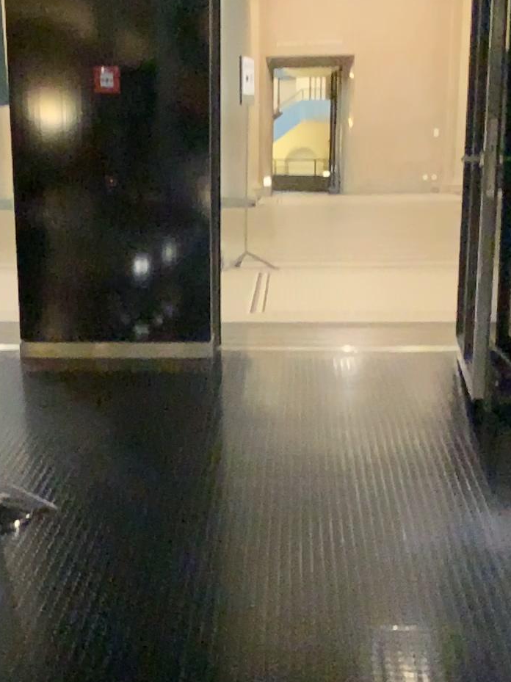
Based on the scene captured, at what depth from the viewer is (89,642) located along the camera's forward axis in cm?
313

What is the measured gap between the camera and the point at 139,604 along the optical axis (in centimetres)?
334

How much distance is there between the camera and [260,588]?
354 centimetres

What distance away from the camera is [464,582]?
11.7 feet

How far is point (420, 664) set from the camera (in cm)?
311
